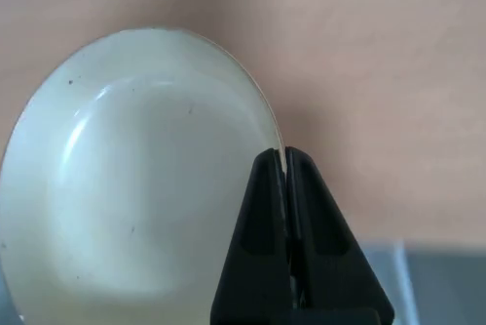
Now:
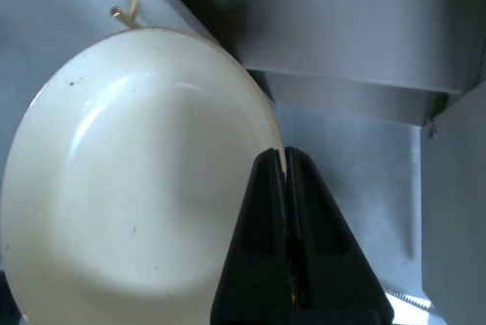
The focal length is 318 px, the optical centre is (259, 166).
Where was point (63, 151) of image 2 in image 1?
moved
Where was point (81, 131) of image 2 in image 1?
moved
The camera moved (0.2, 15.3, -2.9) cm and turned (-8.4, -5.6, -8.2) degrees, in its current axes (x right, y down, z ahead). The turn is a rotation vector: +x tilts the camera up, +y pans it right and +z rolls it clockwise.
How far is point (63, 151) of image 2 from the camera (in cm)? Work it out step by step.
Same point in image 1: it moved, so can't triangulate
Depth by eye ≈ 17.5 cm
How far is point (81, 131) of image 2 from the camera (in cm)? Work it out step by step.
Same point in image 1: it moved, so can't triangulate
Depth by eye ≈ 17.6 cm
